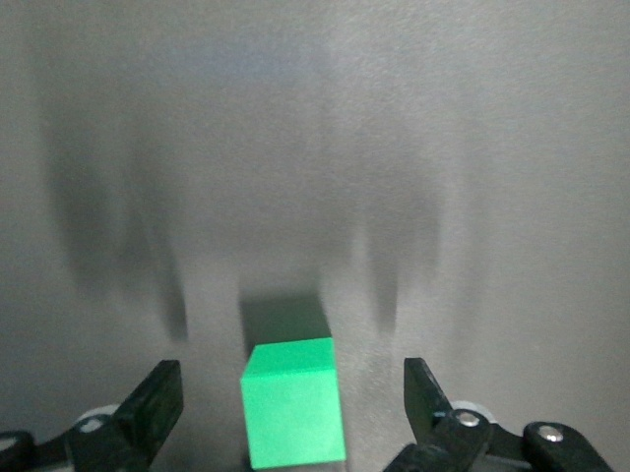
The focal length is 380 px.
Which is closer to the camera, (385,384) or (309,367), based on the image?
(309,367)

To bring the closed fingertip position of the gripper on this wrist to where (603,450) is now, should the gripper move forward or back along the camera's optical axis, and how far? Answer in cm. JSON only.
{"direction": "forward", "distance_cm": 2.1}

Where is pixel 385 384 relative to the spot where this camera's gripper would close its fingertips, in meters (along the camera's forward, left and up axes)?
(0.011, -0.041, -0.005)

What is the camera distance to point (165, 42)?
144 millimetres

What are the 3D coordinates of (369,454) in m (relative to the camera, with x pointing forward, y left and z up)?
(0.183, -0.025, -0.104)

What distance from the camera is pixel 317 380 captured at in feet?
0.456

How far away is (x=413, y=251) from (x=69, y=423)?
17.9 cm

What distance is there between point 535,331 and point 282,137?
0.141 m

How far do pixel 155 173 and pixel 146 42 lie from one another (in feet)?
0.161

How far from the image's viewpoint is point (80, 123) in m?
0.149

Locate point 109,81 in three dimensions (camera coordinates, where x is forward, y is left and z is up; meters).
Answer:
(0.146, 0.081, 0.062)

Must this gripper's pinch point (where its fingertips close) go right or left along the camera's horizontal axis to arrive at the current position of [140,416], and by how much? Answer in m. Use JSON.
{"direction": "left", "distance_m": 0.045}

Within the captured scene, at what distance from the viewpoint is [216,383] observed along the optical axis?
174 millimetres

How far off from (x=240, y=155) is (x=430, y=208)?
0.266ft

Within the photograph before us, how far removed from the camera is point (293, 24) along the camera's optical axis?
0.470 feet

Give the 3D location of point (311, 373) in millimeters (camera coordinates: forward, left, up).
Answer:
(139, 2, -48)

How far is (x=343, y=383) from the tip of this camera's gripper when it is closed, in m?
0.025

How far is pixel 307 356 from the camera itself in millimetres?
154

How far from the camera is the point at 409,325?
0.557 feet

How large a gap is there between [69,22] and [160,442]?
0.515 ft

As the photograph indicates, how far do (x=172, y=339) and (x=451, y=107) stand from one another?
15.4 cm

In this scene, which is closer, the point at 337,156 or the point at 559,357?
the point at 337,156

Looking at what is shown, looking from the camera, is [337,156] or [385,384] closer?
[337,156]

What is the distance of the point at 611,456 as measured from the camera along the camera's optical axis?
0.186 meters

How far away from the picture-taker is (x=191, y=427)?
17.9 cm
